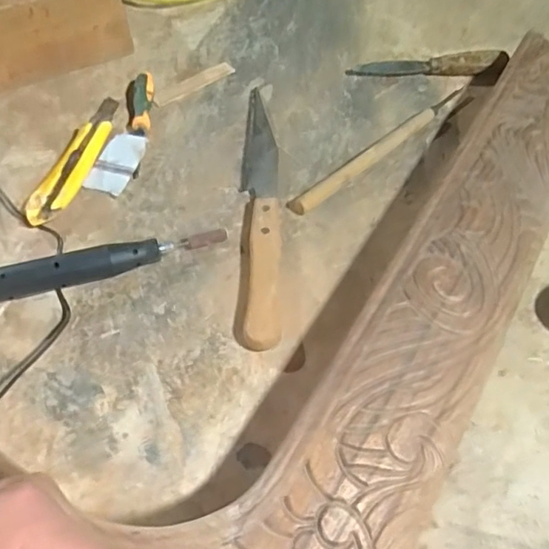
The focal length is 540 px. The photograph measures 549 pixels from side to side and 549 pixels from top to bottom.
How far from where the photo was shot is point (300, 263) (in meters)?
0.460

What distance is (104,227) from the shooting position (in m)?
0.490

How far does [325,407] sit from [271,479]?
57 millimetres

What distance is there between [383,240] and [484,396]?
0.157m

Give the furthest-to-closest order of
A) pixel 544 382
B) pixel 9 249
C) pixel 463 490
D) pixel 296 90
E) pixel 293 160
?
pixel 296 90 → pixel 293 160 → pixel 9 249 → pixel 544 382 → pixel 463 490

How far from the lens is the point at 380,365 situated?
36.8cm

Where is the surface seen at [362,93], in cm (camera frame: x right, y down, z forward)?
(9.6, -19.8, 58.6)

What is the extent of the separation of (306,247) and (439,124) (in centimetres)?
21.2

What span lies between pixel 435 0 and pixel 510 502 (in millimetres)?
604

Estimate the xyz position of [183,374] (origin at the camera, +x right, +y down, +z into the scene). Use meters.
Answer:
(-0.069, 0.077, 0.410)

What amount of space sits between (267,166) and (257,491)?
305 millimetres

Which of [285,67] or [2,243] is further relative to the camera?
[285,67]

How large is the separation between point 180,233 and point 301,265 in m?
0.116

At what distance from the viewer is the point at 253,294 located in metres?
0.429

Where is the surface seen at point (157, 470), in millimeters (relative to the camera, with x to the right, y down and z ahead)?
(-80, 135, 369)

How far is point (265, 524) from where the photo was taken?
1.015ft

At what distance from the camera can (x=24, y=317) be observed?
44.1cm

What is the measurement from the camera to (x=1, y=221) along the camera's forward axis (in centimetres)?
50.3

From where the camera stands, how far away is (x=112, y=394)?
1.323ft

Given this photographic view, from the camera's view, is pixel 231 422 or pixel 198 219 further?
pixel 198 219

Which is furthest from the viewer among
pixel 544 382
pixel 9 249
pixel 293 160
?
pixel 293 160

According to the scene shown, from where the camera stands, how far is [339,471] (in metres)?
0.329
